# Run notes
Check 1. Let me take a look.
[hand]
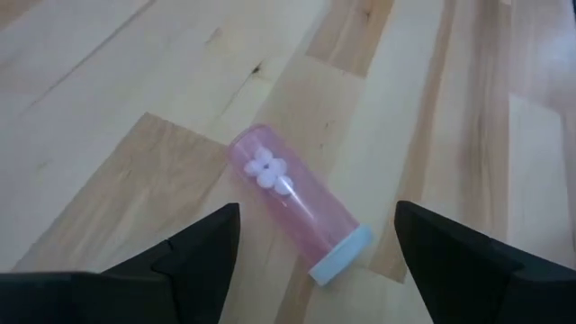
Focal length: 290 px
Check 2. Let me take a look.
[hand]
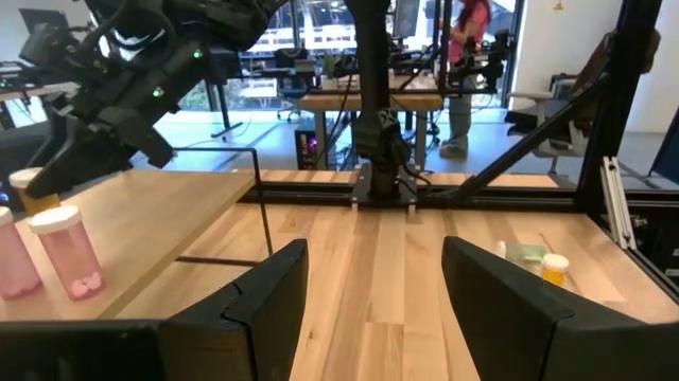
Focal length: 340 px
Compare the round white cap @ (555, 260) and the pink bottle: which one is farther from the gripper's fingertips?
the round white cap
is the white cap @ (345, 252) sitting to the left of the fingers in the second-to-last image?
nope
